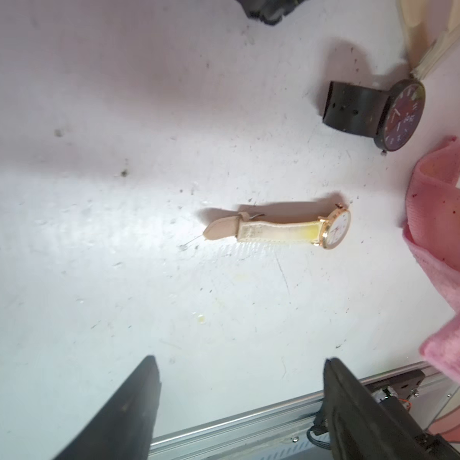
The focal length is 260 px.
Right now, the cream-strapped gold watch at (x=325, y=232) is 12.0 cm from the gripper tips.
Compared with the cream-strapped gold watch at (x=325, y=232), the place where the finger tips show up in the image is lower.
